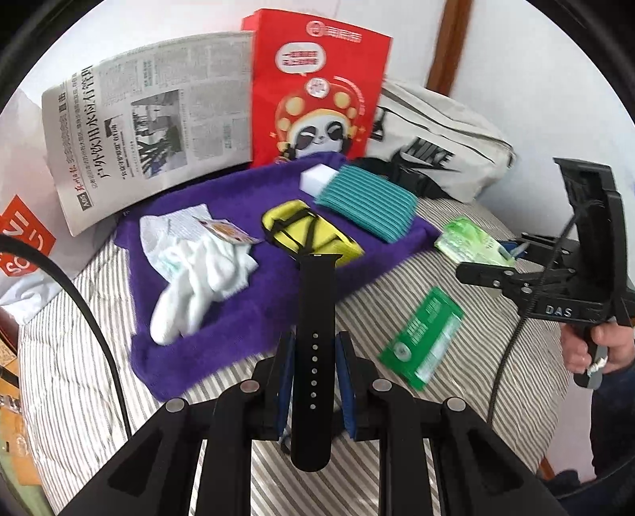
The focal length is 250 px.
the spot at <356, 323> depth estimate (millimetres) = 231
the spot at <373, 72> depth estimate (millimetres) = 317
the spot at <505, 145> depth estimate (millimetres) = 349
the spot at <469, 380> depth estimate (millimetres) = 198
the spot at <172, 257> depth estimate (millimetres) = 209
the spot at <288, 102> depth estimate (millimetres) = 298
